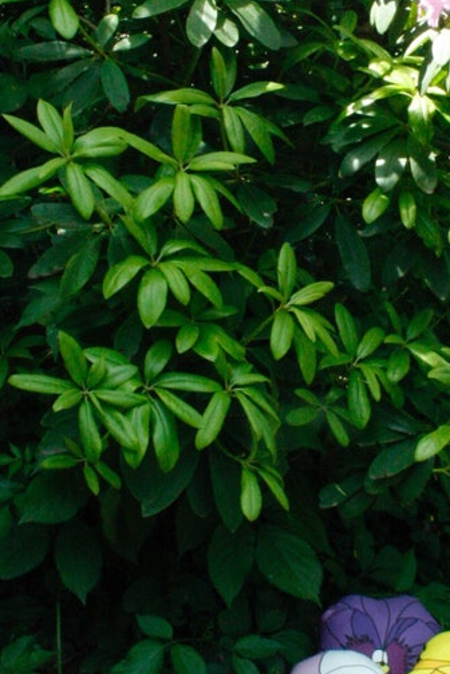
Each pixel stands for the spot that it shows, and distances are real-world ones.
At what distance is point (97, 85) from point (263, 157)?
1.28 feet

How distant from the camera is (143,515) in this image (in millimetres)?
2322

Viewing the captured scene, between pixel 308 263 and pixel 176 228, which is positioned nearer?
pixel 176 228

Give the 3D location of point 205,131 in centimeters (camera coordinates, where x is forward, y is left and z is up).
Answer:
(265, 4, 46)

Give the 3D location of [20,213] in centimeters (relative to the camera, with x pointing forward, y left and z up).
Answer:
(263, 44, 27)

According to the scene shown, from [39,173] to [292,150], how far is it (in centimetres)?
77

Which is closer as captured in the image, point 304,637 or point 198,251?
point 198,251

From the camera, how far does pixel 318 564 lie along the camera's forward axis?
258 centimetres

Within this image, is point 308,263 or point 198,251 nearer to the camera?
point 198,251

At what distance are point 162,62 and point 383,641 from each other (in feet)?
4.77

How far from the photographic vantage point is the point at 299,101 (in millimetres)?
2755

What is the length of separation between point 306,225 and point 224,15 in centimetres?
48

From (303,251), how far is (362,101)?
21.7 inches

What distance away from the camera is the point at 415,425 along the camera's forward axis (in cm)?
267

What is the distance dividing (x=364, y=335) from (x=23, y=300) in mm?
868

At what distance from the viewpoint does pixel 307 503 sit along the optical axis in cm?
276

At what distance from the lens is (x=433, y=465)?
8.83 ft

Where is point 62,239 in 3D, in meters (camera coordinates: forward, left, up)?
(2.40, 0.32, 0.20)

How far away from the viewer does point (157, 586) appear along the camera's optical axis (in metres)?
2.73

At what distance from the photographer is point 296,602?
2886 mm

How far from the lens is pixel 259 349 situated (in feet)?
8.33
